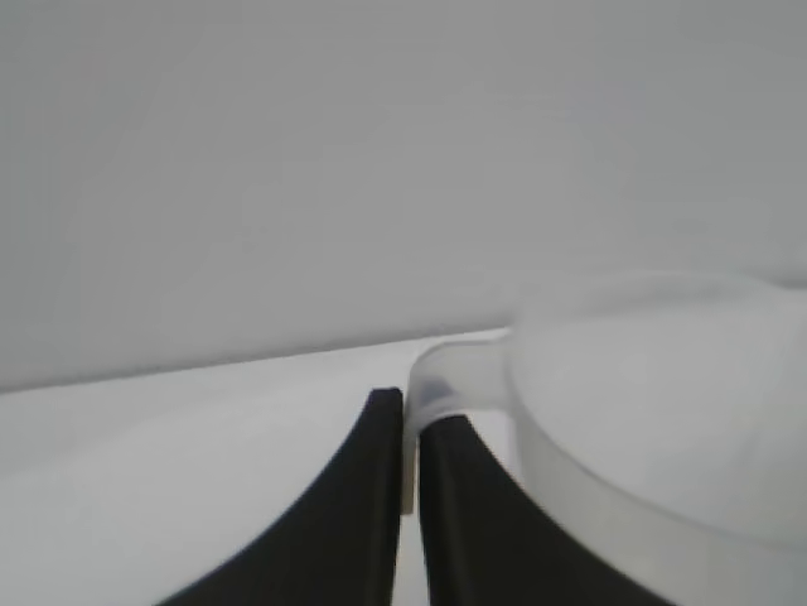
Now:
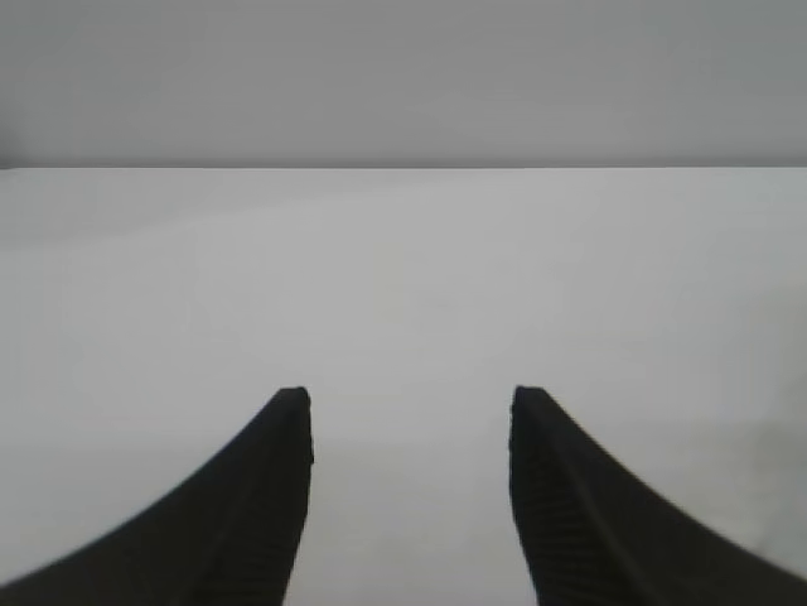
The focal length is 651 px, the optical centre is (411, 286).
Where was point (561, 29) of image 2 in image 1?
[426, 206]
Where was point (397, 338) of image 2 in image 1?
hidden
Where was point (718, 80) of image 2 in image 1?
[594, 225]
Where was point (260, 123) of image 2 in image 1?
[168, 327]
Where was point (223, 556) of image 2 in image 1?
on the gripper
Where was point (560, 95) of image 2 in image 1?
[444, 261]
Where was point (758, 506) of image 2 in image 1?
out of view
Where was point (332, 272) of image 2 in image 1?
[219, 481]
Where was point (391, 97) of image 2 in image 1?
[284, 287]
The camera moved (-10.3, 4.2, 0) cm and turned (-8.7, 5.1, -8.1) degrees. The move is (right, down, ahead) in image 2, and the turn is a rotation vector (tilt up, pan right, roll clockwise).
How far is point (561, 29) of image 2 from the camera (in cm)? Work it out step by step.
In image 1: (426, 206)
Lens distortion: small
With the camera's turn undone = (426, 206) rotated by (8.7, -5.1, 8.1) degrees = (386, 102)
Parallax in x = 386 - 561 = -175 px
Pixels from centre = 386 - 411 = -25 px
Depth = (focal length · move right - pixels from centre · move ahead) / parallax = (651 · (-10.3) - (-25) · 0) / (-175) = (-6705.3 - 0) / (-175) = -6705.3 / (-175) = 38.3 cm
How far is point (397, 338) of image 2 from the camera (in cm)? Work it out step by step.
In image 1: hidden, so can't triangulate
Depth by eye ≈ 31.5 cm
